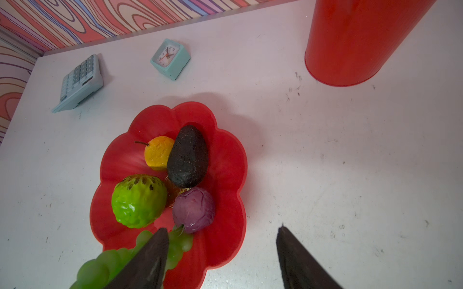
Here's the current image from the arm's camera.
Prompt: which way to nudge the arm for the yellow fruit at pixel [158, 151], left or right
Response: I'd say left.

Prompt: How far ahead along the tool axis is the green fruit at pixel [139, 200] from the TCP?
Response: 9.9 centimeters more.

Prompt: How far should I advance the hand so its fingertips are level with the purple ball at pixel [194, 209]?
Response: 8.6 centimeters.

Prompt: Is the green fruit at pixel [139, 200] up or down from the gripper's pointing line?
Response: For pointing at the green fruit at pixel [139, 200], the required vertical shift in the gripper frame is down.

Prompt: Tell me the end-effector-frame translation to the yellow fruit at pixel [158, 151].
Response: Go 9.5 centimeters to the left, 3.2 centimeters down and 15.3 centimeters forward.

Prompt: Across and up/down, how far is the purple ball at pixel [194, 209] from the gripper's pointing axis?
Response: The sideways and vertical offset from the gripper's axis to the purple ball at pixel [194, 209] is 3.4 centimeters to the left and 7.3 centimeters down.

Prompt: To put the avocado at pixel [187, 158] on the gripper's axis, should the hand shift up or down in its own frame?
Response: In the tool frame, pointing straight at the avocado at pixel [187, 158] requires the gripper to move down.

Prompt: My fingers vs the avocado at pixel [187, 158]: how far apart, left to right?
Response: I'd say 4.6 centimeters to the left.

